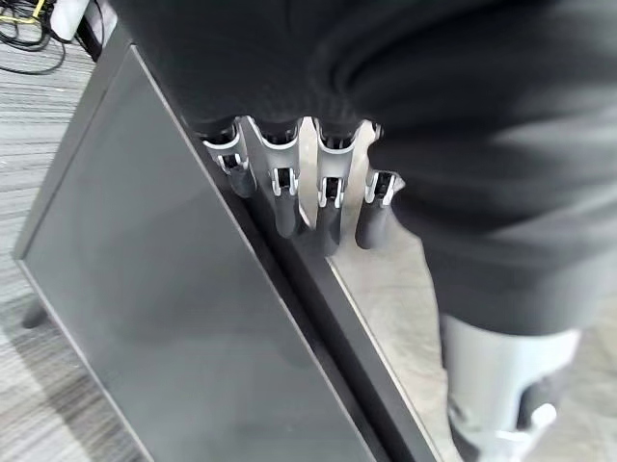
1. Which of the spot at [363, 357] and the spot at [505, 241] is at the front, depth-wise?
Options: the spot at [363, 357] | the spot at [505, 241]
the spot at [505, 241]
2. hey which is further back, the spot at [204, 173] or the spot at [479, 196]
Options: the spot at [204, 173] | the spot at [479, 196]
the spot at [204, 173]
3. Report the depth value at the spot at [277, 135].
Options: 6.6 centimetres | 12.5 centimetres
12.5 centimetres
